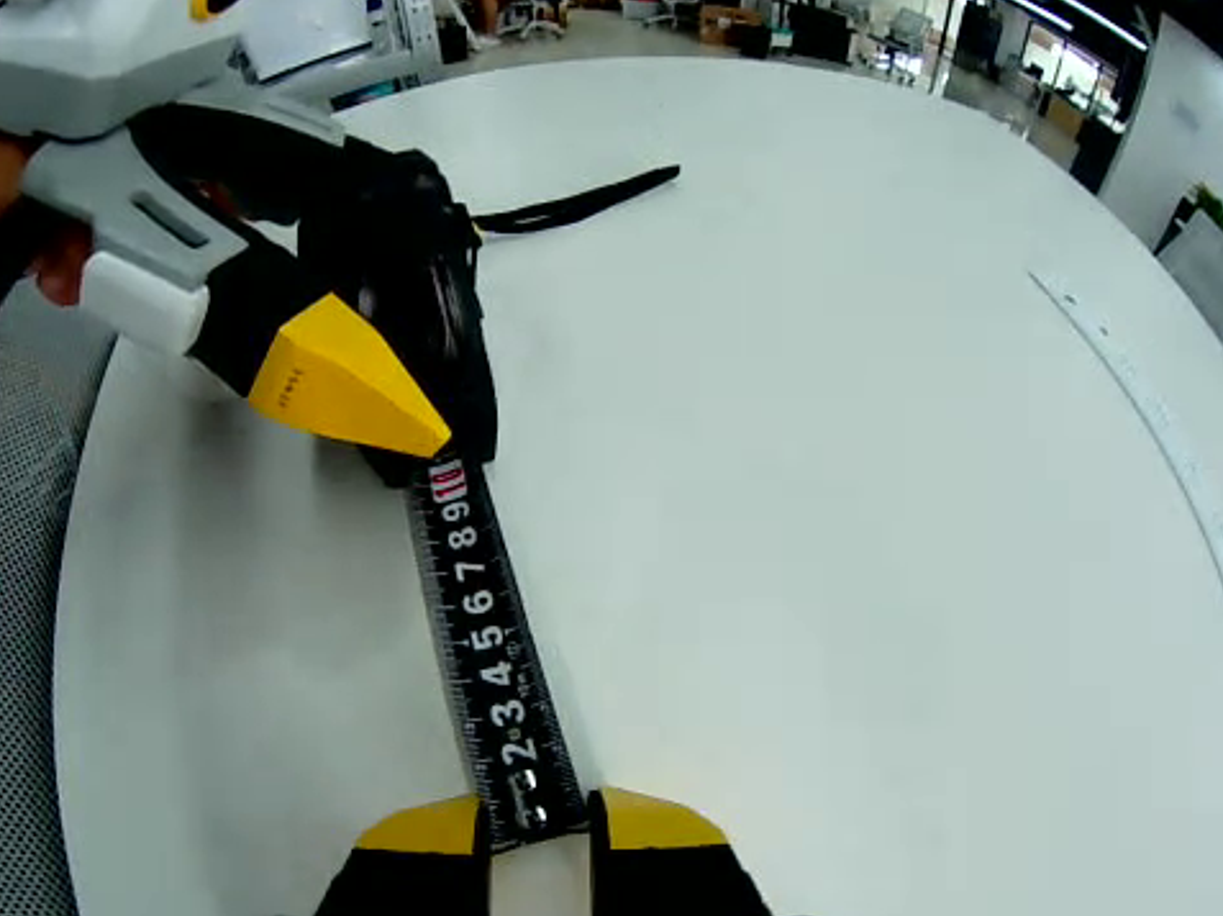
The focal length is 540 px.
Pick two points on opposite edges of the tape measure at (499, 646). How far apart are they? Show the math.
Physical size: about 2.2 cm
Endpoints: (443, 664), (531, 636)
Size in pixels = sqrt((531 - 443)^2 + (664 - 636)^2) = 92 px
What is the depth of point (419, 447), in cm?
12.8
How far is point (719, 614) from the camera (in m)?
0.144
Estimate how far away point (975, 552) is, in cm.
14.4
